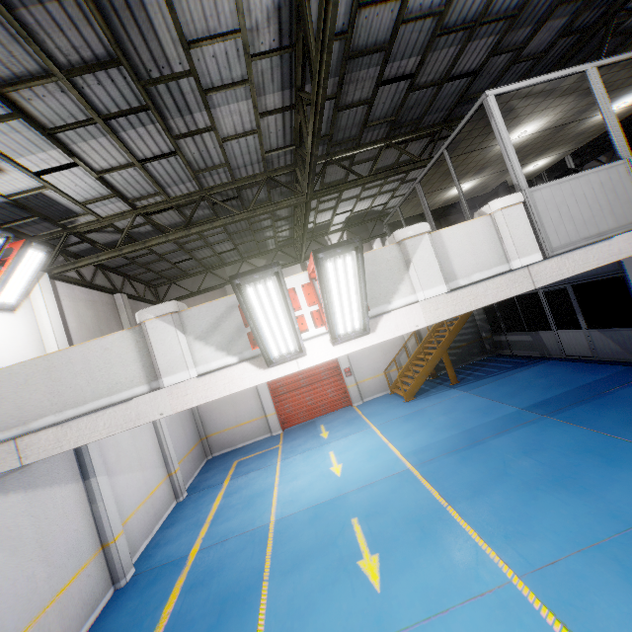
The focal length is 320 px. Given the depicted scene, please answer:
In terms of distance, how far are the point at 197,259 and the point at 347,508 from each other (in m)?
11.7

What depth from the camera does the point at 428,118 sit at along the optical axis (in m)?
9.36

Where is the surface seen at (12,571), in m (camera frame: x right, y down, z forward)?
(-5.24, 4.40, 5.45)

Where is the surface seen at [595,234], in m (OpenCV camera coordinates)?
(4.69, -1.37, 5.30)

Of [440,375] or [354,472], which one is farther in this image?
[440,375]

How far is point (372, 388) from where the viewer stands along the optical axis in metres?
16.6

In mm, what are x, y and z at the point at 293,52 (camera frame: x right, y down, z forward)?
(-403, -4772, 5730)

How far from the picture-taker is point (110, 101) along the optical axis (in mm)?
5473

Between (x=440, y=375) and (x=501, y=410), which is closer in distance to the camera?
(x=501, y=410)

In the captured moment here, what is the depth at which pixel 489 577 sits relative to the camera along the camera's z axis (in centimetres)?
469

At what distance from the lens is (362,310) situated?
454cm

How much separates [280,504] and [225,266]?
1156 centimetres

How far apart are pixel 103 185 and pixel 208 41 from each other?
4293 millimetres

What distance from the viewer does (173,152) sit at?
7168 mm

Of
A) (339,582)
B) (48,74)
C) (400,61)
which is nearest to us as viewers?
(48,74)

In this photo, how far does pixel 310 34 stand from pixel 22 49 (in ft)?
13.3

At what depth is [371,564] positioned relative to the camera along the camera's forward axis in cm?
567

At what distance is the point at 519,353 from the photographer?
1546cm

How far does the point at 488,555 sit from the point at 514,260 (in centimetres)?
476

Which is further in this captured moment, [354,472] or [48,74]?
[354,472]

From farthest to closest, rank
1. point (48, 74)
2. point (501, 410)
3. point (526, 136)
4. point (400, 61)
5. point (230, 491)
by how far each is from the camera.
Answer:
1. point (230, 491)
2. point (501, 410)
3. point (526, 136)
4. point (400, 61)
5. point (48, 74)

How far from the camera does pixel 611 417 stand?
25.3 feet

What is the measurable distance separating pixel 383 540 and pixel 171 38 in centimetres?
938
